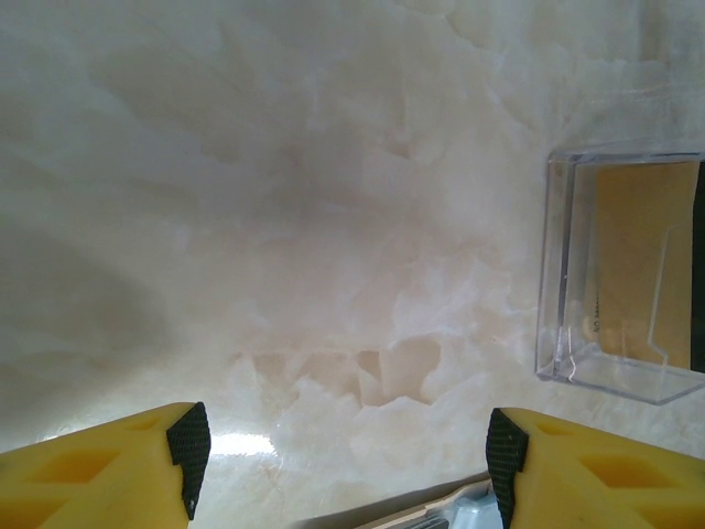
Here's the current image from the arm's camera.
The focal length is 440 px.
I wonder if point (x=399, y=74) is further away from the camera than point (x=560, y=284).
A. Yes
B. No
B

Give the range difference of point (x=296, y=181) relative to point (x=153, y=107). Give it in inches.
0.9 in

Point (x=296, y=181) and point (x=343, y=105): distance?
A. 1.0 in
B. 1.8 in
A

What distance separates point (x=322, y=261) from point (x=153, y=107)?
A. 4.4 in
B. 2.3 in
B

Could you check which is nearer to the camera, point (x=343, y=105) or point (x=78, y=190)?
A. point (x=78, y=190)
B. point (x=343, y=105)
A

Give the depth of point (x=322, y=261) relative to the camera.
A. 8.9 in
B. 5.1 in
B

